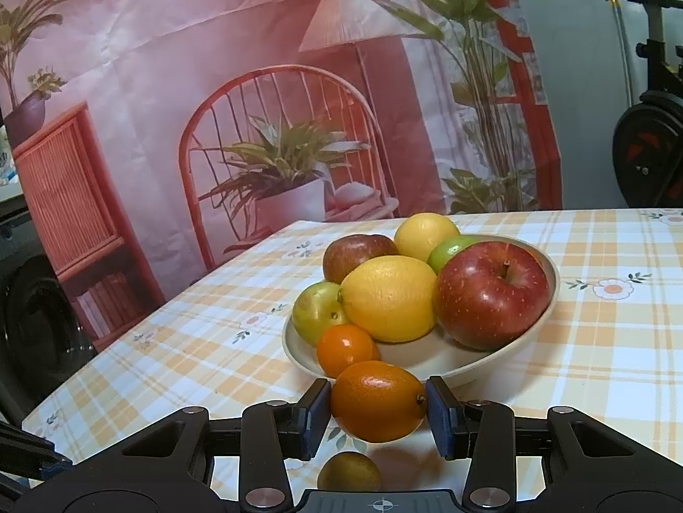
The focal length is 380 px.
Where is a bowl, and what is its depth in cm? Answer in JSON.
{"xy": [431, 355], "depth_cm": 23.4}
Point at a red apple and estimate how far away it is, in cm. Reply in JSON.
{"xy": [491, 295], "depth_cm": 18.8}
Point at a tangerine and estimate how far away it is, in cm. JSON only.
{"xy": [377, 401], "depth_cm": 13.1}
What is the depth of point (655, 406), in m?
0.144
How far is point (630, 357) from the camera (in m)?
0.178
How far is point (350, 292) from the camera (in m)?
0.235
